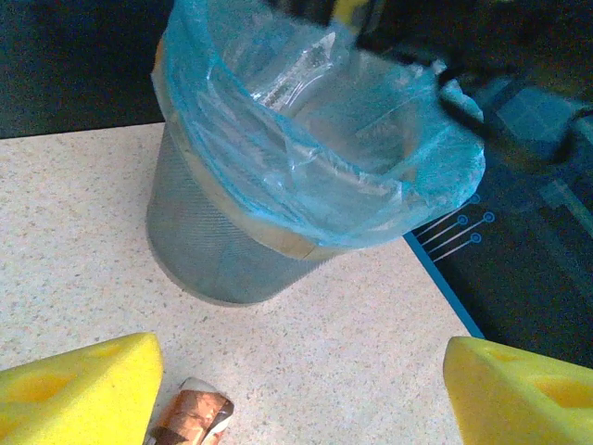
- Can you tell how far the bin at [213, 250] is from the camera (cm)?
- Roughly 33.3 cm.
- Estimate the camera's range to point [80, 195]. Give it in cm.
- It's 41.2 cm away.
- What's the depth of point [67, 24] in this frame (cm)?
- That's 33.7 cm.
- Point [520, 77] — depth (cm)?
- The camera is 14.6 cm from point [520, 77].
